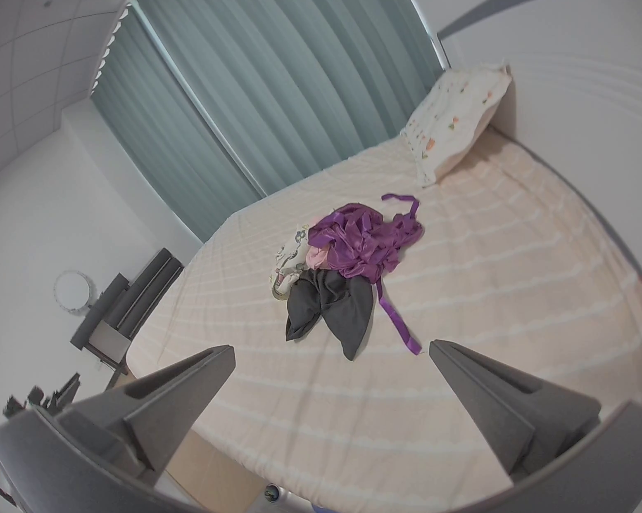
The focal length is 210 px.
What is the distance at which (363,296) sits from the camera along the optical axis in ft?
1.444

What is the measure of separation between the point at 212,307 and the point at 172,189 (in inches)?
92.02

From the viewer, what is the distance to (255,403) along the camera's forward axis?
1.326ft

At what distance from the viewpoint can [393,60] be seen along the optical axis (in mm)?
1013

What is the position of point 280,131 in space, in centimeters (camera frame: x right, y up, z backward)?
(-33.5, 100.4, -154.6)

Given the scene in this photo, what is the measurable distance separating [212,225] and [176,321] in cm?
197.9

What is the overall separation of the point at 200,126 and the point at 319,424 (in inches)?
90.44

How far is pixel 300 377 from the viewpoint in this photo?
1.317ft

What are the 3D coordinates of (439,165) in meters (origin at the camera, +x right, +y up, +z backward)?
(0.361, 0.273, -0.563)

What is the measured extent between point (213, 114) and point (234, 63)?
49.6cm

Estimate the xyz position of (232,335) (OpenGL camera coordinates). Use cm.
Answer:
(-27.1, -24.5, -61.6)

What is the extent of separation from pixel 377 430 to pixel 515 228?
1.488 ft

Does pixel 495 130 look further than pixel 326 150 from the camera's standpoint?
No

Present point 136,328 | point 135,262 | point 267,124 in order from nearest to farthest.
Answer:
1. point 267,124
2. point 136,328
3. point 135,262

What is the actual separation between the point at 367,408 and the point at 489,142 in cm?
84.8

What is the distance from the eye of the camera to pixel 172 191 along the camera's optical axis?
7.712 feet

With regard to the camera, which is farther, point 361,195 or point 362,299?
point 361,195

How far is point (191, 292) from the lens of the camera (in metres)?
1.060

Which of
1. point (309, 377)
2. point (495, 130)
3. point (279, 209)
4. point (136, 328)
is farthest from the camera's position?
point (136, 328)

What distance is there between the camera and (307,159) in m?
1.682

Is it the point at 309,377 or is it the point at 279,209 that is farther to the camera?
the point at 279,209

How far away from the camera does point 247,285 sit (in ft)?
2.570

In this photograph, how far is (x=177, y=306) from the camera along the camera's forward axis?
41.10 inches
